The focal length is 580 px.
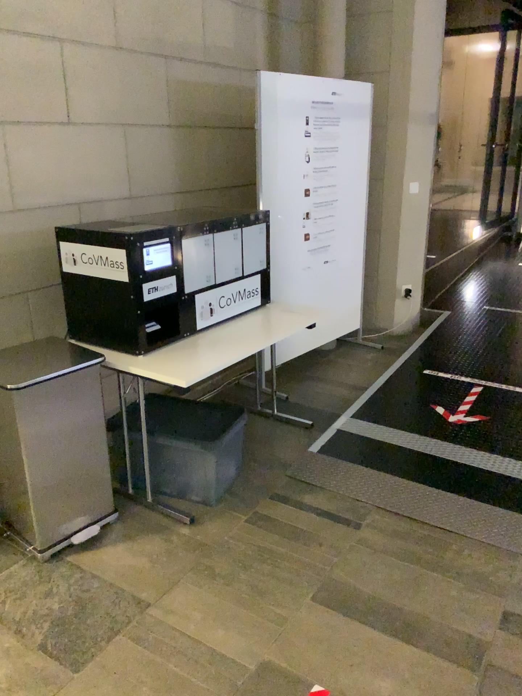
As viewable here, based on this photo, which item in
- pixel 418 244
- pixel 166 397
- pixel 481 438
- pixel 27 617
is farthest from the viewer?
pixel 418 244

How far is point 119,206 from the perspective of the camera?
331 centimetres

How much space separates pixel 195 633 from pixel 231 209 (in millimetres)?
3056

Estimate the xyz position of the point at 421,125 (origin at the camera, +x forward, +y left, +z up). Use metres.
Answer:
(4.45, -1.24, 1.65)

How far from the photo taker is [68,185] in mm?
2990

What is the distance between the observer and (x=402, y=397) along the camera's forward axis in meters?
3.57

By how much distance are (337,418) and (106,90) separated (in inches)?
87.1

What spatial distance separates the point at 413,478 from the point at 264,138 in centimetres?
206

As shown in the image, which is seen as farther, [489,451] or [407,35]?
[407,35]

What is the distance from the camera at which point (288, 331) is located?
281 centimetres

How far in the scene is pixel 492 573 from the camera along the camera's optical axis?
218cm

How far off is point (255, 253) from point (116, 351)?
0.96m

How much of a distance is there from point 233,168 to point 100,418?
2505mm

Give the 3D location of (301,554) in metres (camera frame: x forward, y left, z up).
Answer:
(2.30, -0.17, -0.85)

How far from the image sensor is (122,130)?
127 inches

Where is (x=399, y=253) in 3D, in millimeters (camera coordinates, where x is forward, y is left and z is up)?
(4695, -1134, 710)

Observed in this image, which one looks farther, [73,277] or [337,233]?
[337,233]

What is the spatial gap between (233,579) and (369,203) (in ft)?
10.7

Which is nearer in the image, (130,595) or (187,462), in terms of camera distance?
(130,595)

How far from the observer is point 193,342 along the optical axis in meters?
2.64

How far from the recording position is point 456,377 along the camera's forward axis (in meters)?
3.71

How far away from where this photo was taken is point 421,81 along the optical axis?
4312mm

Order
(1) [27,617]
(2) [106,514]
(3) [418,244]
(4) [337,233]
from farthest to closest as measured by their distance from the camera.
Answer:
1. (3) [418,244]
2. (4) [337,233]
3. (2) [106,514]
4. (1) [27,617]
